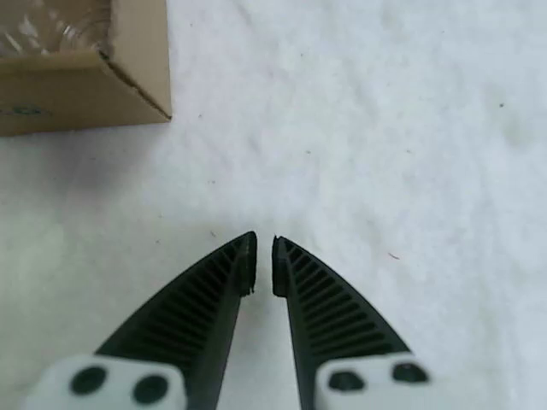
If I'm looking through this camera, how far away is the spot at pixel <342, 247>? Answer in a sentence. In camera coordinates, the spot at pixel <342, 247> has a depth of 15.8 centimeters.
If I'm looking through this camera, how far away is the spot at pixel <514, 58>? Answer in a sentence. In camera coordinates, the spot at pixel <514, 58> has a depth of 16.4 centimeters.
If I'm looking through this camera, how far away is the spot at pixel <188, 102>? Answer in a sentence. In camera coordinates, the spot at pixel <188, 102> has a depth of 16.9 centimeters.
If I'm looking through this camera, how far away is the spot at pixel <231, 71>? Answer in a sentence. In camera coordinates, the spot at pixel <231, 71> has a depth of 16.9 centimeters.
If I'm looking through this camera, how far away is the spot at pixel <77, 100>? Answer in a sentence. In camera coordinates, the spot at pixel <77, 100> has a depth of 12.9 centimeters.
If I'm looking through this camera, how far away is the spot at pixel <539, 166>? Answer in a sentence. In camera coordinates, the spot at pixel <539, 166> has a depth of 15.9 centimeters.
How far is the spot at pixel <372, 274> to the spot at pixel <539, 166>? Answer in a sentence. Taking depth into account, the spot at pixel <372, 274> and the spot at pixel <539, 166> are 8.2 centimeters apart.
